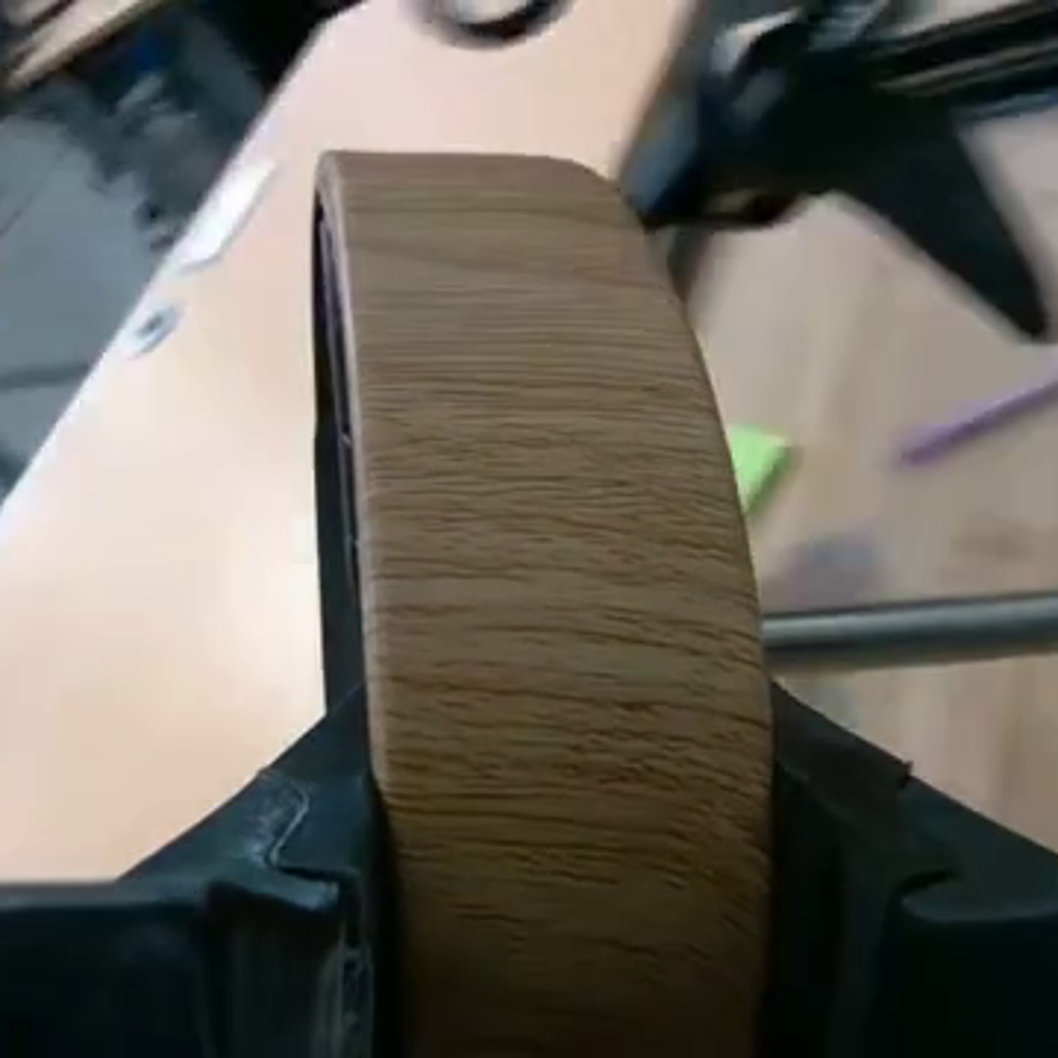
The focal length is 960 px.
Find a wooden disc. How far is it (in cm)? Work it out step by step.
Pixel: (559, 612)
Endpoints: (362, 625), (754, 581)
Size in pixels = sqrt((754 - 362)**2 + (625 - 581)**2) = 394 px
Actual size ~ 3.3 cm
Distance = focal length * actual size / size in pixels = 960 * 3.3 / 394 = 8.0 cm
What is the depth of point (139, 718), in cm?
73.9
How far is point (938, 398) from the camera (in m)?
0.478
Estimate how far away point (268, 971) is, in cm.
4.7
